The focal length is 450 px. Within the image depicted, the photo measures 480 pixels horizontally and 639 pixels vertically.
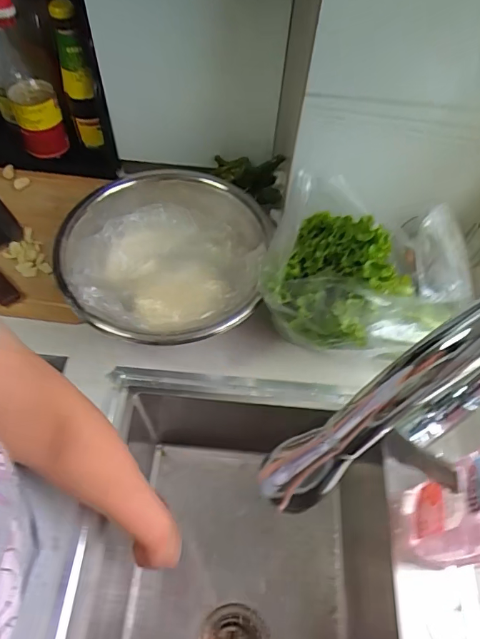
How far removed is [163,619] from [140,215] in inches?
24.74

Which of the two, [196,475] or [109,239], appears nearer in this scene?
[109,239]

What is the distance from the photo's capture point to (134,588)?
69.7 centimetres

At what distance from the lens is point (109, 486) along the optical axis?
0.47 metres

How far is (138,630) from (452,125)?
851mm

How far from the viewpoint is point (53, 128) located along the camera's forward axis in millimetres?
864

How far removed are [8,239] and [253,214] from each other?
0.42 m

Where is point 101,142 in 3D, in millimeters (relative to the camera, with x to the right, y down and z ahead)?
(-261, -335, 853)

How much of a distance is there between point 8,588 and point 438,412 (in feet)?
1.46

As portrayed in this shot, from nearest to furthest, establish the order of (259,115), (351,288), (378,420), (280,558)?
(378,420), (351,288), (259,115), (280,558)

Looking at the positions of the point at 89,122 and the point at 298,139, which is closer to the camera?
the point at 298,139

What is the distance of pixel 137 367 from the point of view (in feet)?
2.19

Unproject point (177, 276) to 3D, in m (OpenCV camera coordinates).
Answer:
(-0.097, -0.067, 0.702)

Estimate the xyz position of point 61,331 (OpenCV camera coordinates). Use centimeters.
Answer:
(-27.3, 1.9, 68.8)

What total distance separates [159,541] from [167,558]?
0.183 feet

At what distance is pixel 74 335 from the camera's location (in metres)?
0.69

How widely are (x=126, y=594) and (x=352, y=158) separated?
2.476 feet

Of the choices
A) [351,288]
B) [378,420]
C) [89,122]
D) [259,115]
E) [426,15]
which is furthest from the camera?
[89,122]

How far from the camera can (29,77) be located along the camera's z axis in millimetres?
801

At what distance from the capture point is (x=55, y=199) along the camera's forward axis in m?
0.84

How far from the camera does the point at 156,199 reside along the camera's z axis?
2.518 feet

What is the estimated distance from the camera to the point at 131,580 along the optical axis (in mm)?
699
